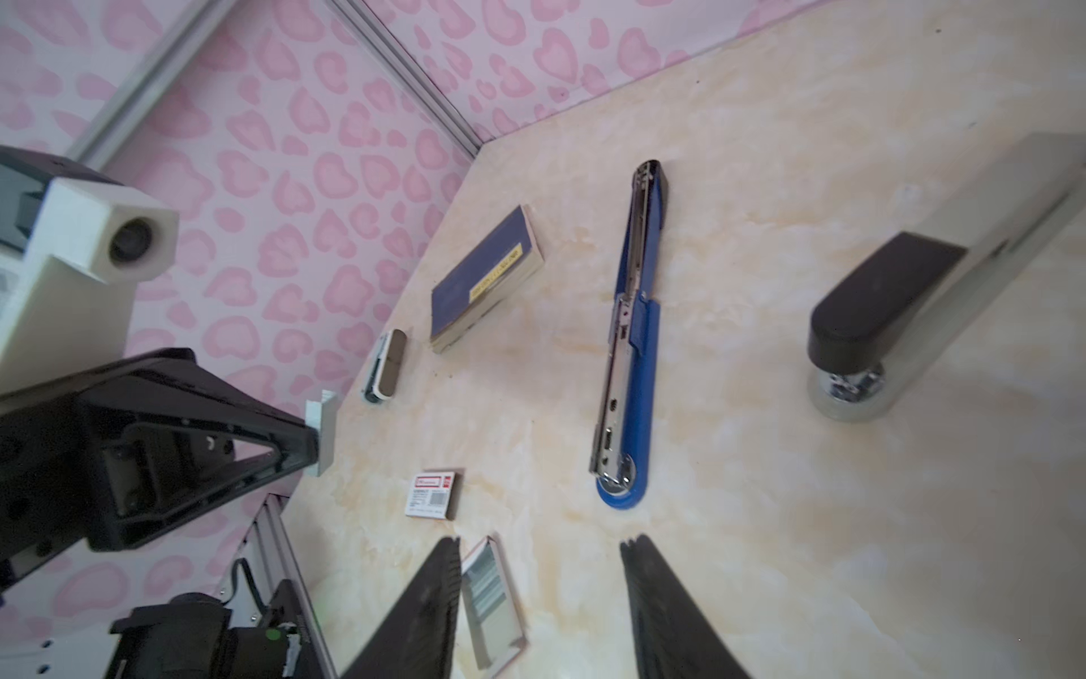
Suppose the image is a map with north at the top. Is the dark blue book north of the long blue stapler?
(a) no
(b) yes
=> (b)
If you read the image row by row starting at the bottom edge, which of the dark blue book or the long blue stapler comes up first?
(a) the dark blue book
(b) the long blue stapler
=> (b)
